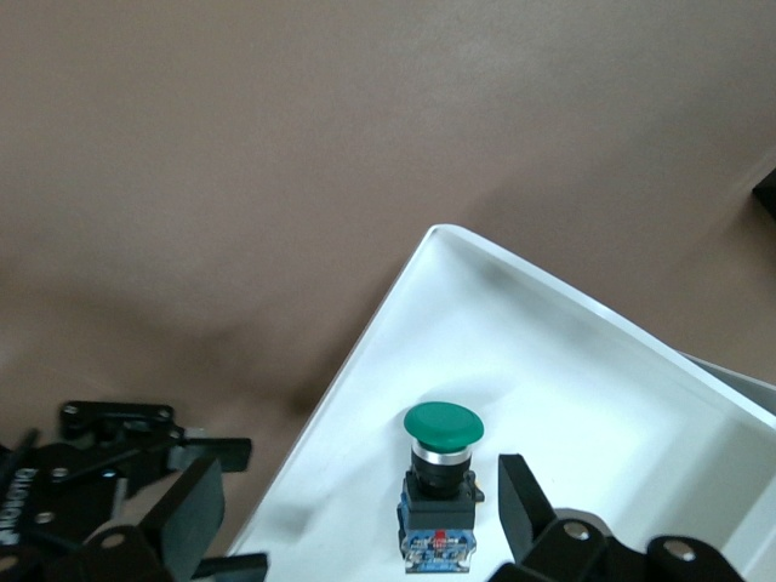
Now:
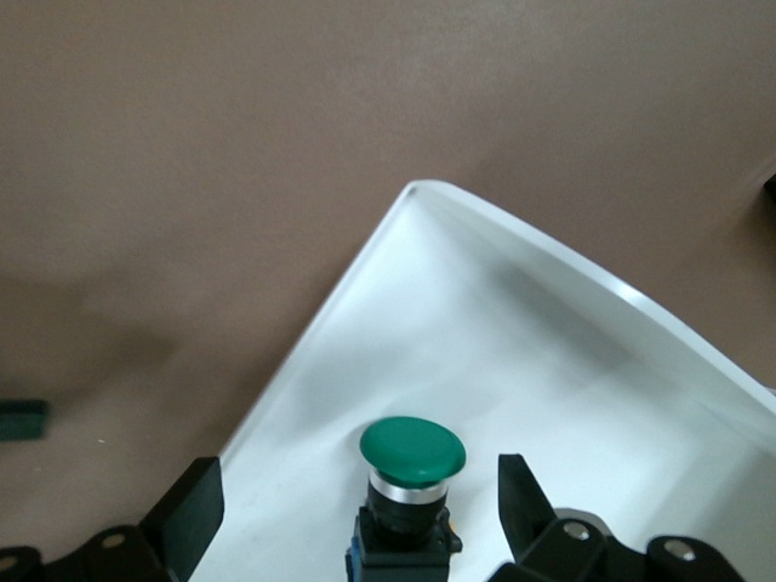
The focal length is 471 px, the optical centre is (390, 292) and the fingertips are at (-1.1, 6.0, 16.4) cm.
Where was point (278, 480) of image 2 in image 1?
[343, 452]
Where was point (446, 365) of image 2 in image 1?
[468, 362]
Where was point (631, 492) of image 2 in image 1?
[626, 459]
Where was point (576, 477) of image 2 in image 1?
[580, 447]
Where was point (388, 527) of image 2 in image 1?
[428, 483]
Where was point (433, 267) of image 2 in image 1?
[454, 286]
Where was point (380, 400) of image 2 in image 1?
[418, 390]
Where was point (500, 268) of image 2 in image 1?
[506, 285]
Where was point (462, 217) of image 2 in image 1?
[475, 251]
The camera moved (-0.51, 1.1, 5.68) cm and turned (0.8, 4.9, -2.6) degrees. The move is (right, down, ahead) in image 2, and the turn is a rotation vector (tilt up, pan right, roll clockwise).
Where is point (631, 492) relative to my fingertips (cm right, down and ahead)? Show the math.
In image 1: (626, 459)
Lens distortion: small
Corrected for the turn = (626, 459) rotated by (-0.8, -4.9, 2.6) degrees = (571, 469)
Shift in x = 571 - 631 = -60 px
Pixels from centre = 571 - 390 = 181 px
Depth = (focal length * move right - pixels from centre * move ahead) / shift = (471 * (-0.51) - 181 * 5.68) / (-60) = (-240.21 - 1028.08) / (-60) = -1268.29 / (-60) = 21.1 cm
Right of the camera: about 10.9 cm
Down from the camera: about 9.1 cm
Offset = (right, down, depth) - fingertips = (10.9, 9.1, 21.1) - (-1.1, 6.0, 16.4) = (12.0, 3.1, 4.7) cm
Would closing now pinch that exact spot? no
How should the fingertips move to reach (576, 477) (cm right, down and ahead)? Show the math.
In image 1: (580, 447)
Lens distortion: small
Corrected for the turn = (580, 447) rotated by (-0.8, -4.9, 2.6) degrees = (528, 457)
Shift in x = 528 - 576 = -48 px
Pixels from centre = 528 - 390 = 138 px
Depth = (focal length * move right - pixels from centre * move ahead) / shift = (471 * (-0.51) - 138 * 5.68) / (-48) = (-240.21 - 783.84) / (-48) = -1024.05 / (-48) = 21.3 cm
Right of the camera = (x - centre x) * depth / focal length = (576 - 390) * 21.3 / 471 = 8.4 cm
Down from the camera = (y - centre y) * depth / focal length = (477 - 292) * 21.3 / 471 = 8.4 cm
Offset = (right, down, depth) - fingertips = (8.4, 8.4, 21.3) - (-1.1, 6.0, 16.4) = (9.5, 2.4, 4.9) cm
Would closing now pinch that exact spot? no
